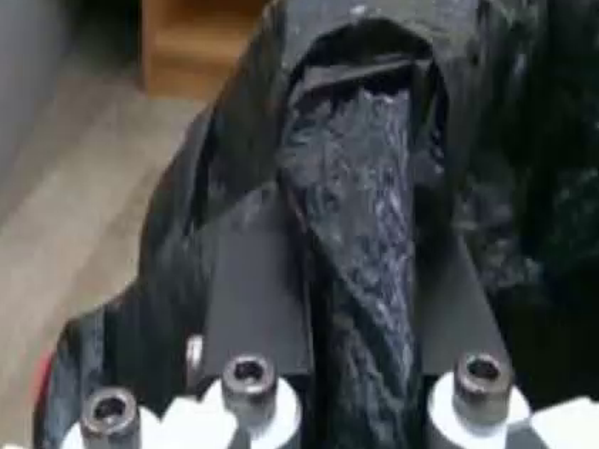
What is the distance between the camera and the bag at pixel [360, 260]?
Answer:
approximately 10.0 centimeters
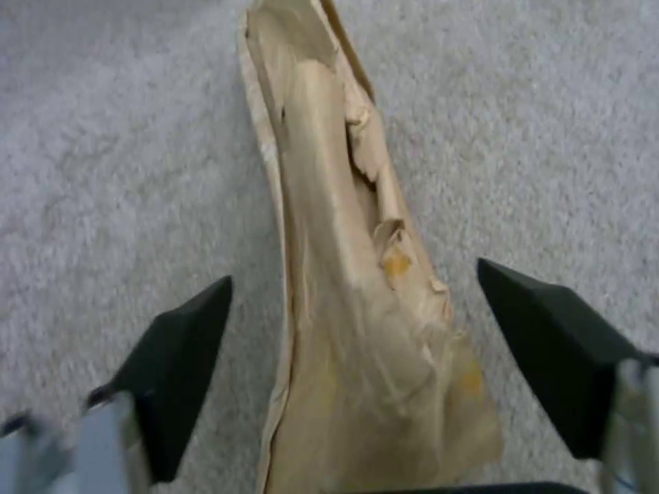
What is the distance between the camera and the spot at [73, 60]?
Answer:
approximately 19.6 centimeters
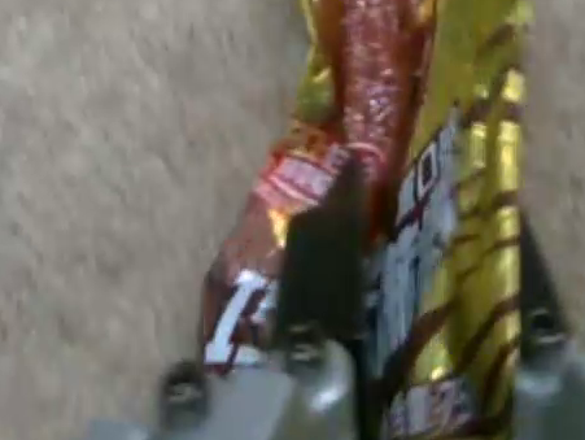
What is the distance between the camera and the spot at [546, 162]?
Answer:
approximately 13.3 centimeters
